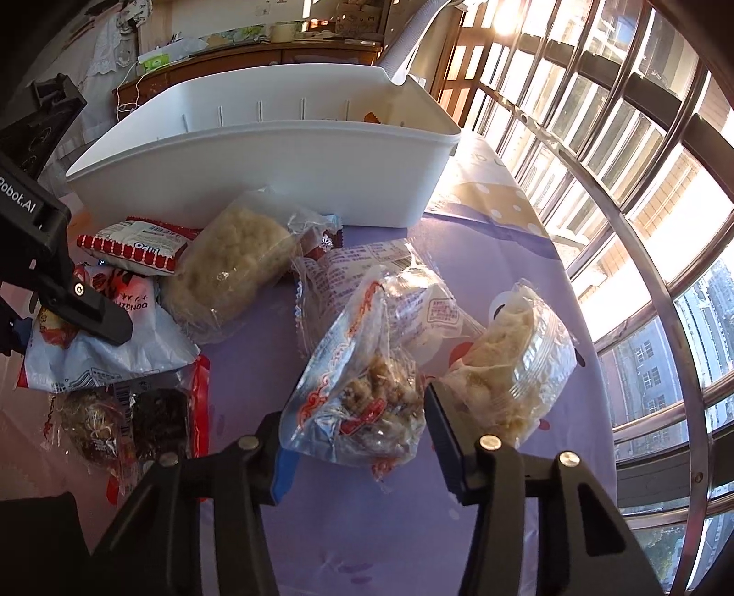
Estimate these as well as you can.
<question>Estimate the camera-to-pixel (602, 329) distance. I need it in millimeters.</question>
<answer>The camera sees pixel (602, 329) at a depth of 257 millimetres.</answer>
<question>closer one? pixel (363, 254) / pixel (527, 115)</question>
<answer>Depth-wise, of pixel (363, 254) and pixel (527, 115), the nearer is pixel (363, 254).</answer>
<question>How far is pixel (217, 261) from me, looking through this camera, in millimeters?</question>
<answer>The distance from the camera to pixel (217, 261) is 129 millimetres.</answer>
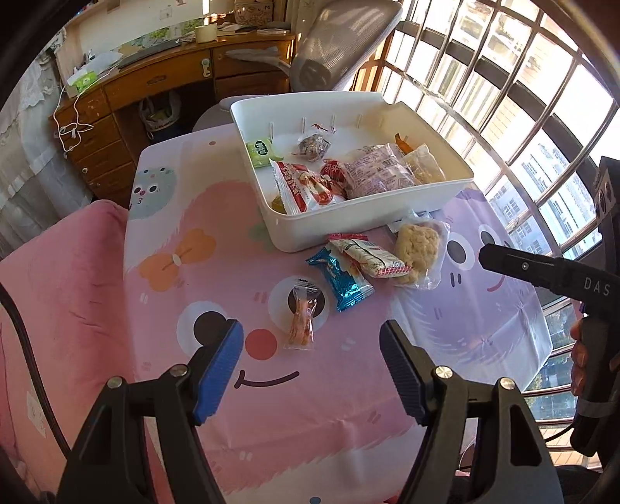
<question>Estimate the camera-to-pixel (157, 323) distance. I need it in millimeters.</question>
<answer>The camera sees pixel (157, 323) at a depth of 230 millimetres.</answer>
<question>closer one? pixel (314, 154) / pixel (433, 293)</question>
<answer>Depth-wise, of pixel (314, 154) and pixel (433, 293), the nearer is pixel (433, 293).</answer>
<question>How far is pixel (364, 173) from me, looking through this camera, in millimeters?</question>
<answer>The distance from the camera to pixel (364, 173) is 259 millimetres.</answer>
